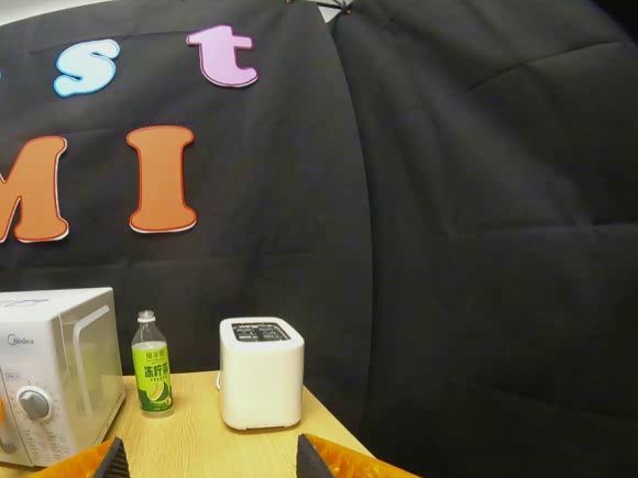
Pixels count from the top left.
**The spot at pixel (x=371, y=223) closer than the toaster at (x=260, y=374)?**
No.

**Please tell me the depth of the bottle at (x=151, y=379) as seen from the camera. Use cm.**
46.5

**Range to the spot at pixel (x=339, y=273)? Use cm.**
90.8

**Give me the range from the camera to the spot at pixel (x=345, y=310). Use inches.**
35.7

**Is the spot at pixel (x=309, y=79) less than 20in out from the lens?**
No.

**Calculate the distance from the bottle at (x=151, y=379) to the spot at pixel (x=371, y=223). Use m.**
0.706

